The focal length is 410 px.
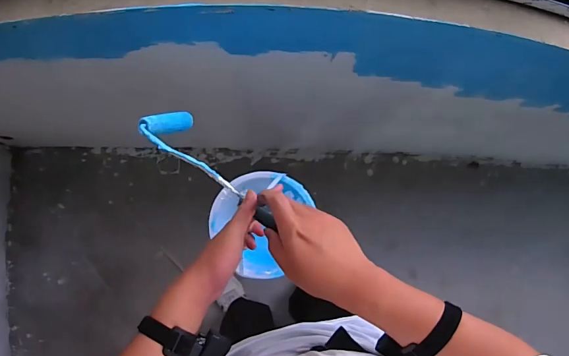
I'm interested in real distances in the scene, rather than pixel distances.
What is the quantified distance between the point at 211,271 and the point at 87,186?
1.186 metres

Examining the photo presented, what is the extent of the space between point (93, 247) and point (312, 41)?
1185 mm

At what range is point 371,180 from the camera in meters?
1.507

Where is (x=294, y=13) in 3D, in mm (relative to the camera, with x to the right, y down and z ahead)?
(15, -226, 529)

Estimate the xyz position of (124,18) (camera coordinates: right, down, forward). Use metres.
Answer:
(-0.226, -0.226, 0.513)

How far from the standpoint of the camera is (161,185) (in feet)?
4.560

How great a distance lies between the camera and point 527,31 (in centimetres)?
53.6

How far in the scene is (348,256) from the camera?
42.7 centimetres

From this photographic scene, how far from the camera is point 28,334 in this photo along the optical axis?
133.4 cm

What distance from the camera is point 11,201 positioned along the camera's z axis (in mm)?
1395

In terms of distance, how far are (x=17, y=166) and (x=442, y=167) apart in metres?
1.734

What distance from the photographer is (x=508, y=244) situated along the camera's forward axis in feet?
4.801

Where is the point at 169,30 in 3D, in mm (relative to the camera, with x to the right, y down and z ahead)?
(-170, -219, 561)

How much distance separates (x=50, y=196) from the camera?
142.2 cm

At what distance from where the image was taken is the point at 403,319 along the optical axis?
1.268ft
